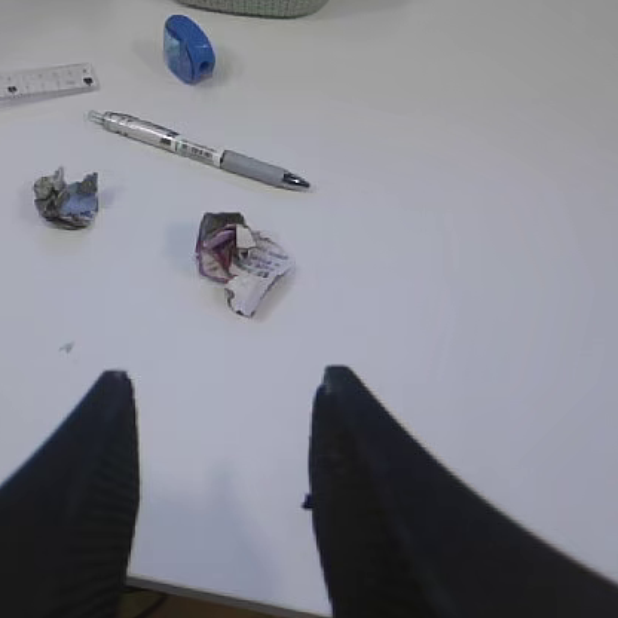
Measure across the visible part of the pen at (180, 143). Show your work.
True size ~ 15.1 cm
Endpoints: (90, 113), (308, 187)
Apparent size = sqrt((308 - 90)**2 + (187 - 113)**2) = 230 px
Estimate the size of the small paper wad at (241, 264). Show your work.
True size ~ 4.8 cm
Endpoints: (199, 230), (269, 288)
Apparent size = sqrt((269 - 199)**2 + (288 - 230)**2) = 91 px
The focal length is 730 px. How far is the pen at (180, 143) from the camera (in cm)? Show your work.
Distance = focal length * true size / apparent size = 730 * 15.1 / 230 = 47.9 cm
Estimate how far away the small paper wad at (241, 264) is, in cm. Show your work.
Distance = focal length * true size / apparent size = 730 * 4.8 / 91 = 38.5 cm
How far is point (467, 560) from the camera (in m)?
0.07
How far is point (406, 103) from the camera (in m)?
0.48
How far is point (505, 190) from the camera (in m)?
0.44
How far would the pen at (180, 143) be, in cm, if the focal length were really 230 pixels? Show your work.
Distance = focal length * true size / apparent size = 230 * 15.1 / 230 = 15.1 cm
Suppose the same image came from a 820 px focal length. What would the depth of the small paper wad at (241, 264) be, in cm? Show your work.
Distance = focal length * true size / apparent size = 820 * 4.8 / 91 = 43.3 cm
